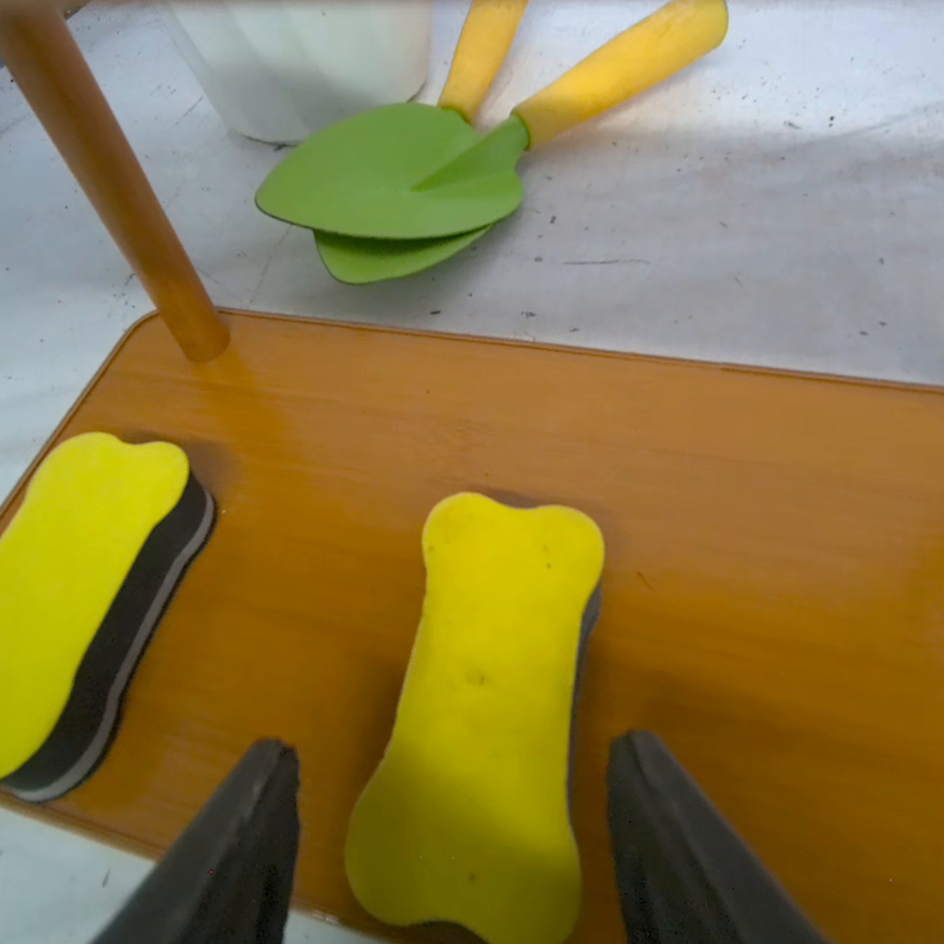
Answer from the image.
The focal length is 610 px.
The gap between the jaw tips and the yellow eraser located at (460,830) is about 11 millimeters.
